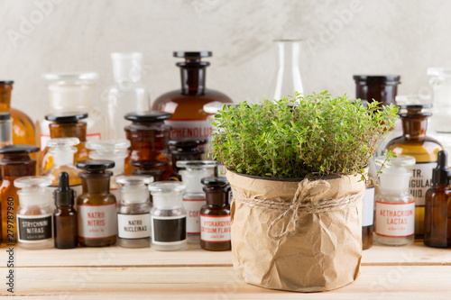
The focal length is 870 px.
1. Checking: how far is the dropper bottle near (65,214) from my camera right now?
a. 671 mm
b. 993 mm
b
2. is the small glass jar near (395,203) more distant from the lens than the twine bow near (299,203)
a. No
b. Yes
b
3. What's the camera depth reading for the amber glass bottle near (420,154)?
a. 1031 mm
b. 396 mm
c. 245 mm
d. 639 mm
a
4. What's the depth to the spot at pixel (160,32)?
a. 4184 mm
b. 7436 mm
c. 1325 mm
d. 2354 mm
c
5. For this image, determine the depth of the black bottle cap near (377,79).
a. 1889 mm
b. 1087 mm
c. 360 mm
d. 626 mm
b
